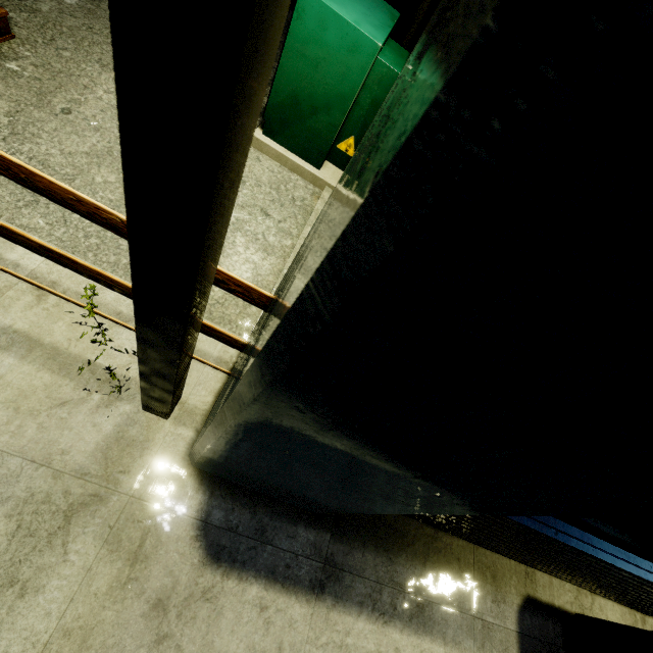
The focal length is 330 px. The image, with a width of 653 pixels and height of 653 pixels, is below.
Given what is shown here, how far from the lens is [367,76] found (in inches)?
134

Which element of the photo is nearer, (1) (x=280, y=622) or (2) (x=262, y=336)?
(2) (x=262, y=336)

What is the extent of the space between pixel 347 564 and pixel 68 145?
4136 mm

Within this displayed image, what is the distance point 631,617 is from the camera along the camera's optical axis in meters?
3.08

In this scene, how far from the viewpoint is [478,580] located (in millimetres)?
2594

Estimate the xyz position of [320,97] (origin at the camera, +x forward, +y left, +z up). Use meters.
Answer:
(3.47, 0.06, 2.44)

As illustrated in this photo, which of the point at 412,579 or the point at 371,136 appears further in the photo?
the point at 412,579

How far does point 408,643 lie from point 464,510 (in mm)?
1808

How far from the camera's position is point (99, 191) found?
2.86 metres

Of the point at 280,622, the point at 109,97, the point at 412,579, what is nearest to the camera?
the point at 280,622

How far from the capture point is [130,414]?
2.08 m

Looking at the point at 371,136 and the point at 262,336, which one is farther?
the point at 262,336

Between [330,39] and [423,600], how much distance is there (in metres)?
4.78

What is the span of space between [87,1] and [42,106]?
6.87 feet

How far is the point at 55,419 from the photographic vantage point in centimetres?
191

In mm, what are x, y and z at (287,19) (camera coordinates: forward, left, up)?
(6059, 729, 5689)

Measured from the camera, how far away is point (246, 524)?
2088mm

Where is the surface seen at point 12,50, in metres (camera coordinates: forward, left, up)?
(3.12, 3.00, 2.64)

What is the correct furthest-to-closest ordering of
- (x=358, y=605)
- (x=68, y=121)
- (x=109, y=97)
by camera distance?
(x=109, y=97)
(x=68, y=121)
(x=358, y=605)

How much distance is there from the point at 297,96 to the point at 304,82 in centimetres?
16

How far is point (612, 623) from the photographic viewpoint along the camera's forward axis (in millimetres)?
2549

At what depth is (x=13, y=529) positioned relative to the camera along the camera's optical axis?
5.41ft

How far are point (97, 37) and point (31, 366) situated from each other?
4.01 metres
